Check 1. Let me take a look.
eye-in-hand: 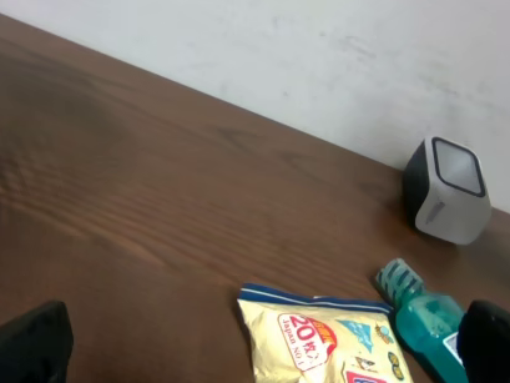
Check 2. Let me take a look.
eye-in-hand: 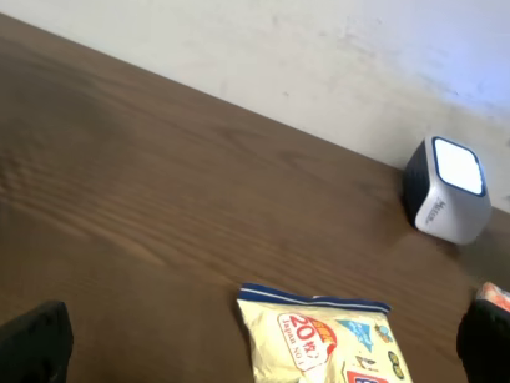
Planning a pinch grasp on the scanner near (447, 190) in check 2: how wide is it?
about 11.7 centimeters
